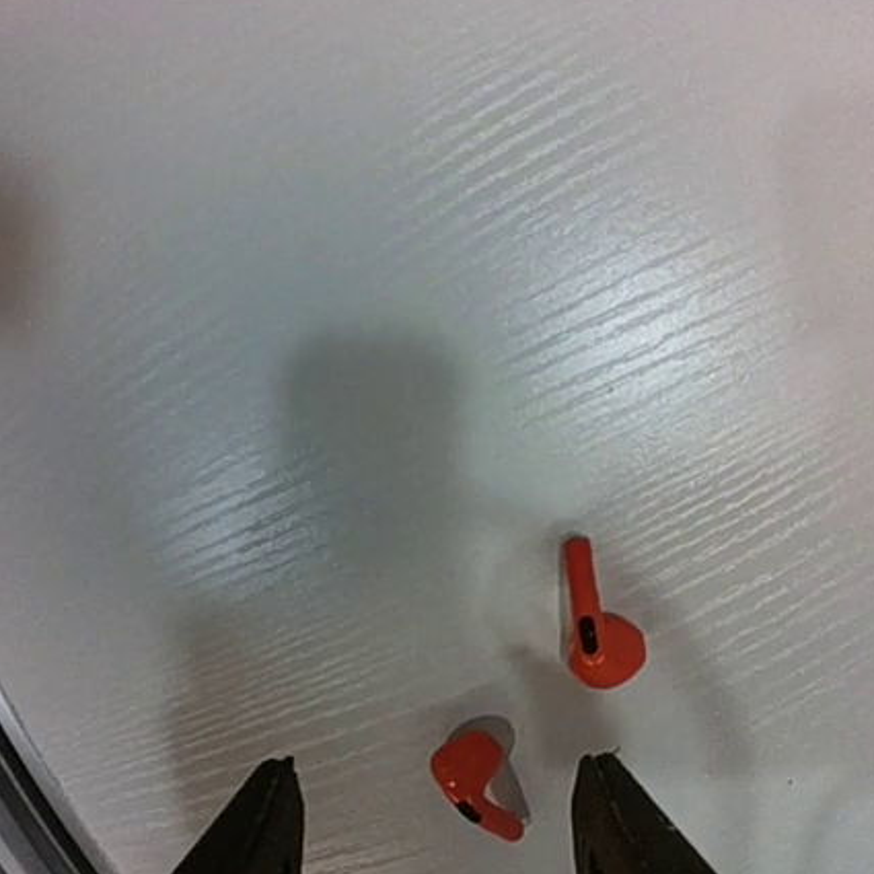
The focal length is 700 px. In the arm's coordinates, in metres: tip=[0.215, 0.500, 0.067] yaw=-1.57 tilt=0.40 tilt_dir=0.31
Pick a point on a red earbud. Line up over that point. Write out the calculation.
Red earbud: at (463, 766)
Where the gripper would land: (467, 658)
Offset right in the image ≈ 0.000 m
Offset up in the image ≈ -0.023 m
Image right, in the arm's axes = (cos(yaw), sin(yaw)) = (cos(-1.57), sin(-1.57)) = (0.001, -1.000)
Image up, in the arm's axes = (-sin(yaw), cos(yaw)) = (1.000, 0.001)
Move = offset right · image right + offset up · image up = 0.000 · (0.001, -1.000) + (-0.023) · (1.000, 0.001) = (-0.023, 0.000) m
Goal = tip + move = (0.215, 0.500) + (-0.023, 0.000) = (0.192, 0.500) m
Length of the move = √((-0.023)² + 0.000²) = 0.023 m
Lined up already (within 0.02 m)? 0.023 ≥ 0.02, so no
